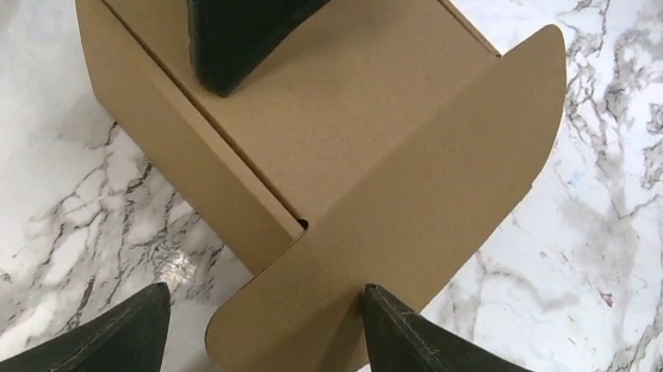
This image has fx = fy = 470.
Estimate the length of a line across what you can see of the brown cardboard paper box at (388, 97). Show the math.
Real size ≈ 15.9 cm
Opposite edges: (179, 189), (551, 26)
Size in the image = √((551 − 179)² + (189 − 26)²) = 406 px
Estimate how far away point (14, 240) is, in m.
0.17
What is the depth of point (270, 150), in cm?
13.8
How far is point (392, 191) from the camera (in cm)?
14.9
